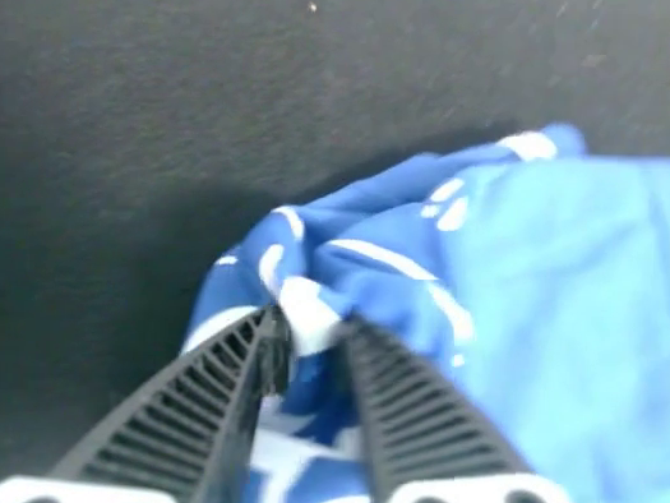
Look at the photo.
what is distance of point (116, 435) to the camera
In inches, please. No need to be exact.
About 4 inches.
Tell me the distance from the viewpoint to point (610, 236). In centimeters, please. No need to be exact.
About 17 centimeters.
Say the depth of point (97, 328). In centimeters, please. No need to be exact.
About 15 centimeters.
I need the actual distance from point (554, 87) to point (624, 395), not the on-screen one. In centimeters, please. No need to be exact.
About 11 centimeters.
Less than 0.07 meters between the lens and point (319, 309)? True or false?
False.
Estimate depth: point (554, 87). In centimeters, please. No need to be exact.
About 21 centimeters.
